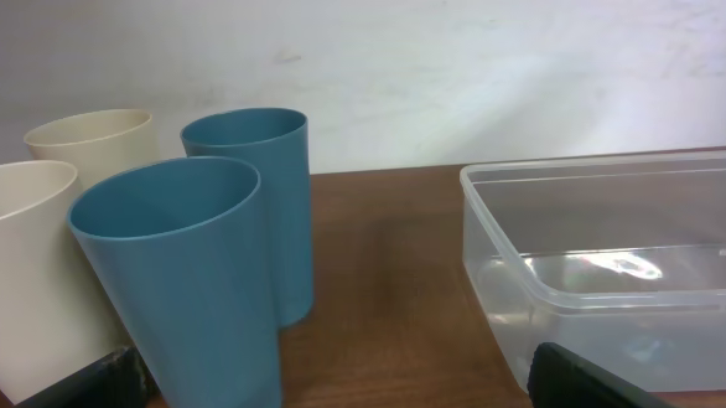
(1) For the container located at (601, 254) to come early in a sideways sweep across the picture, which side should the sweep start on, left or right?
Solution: Right.
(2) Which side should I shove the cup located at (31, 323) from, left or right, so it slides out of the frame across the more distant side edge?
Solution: Left.
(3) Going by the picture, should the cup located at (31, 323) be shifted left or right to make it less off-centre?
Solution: Right.
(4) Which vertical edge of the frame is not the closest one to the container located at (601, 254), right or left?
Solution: Left.
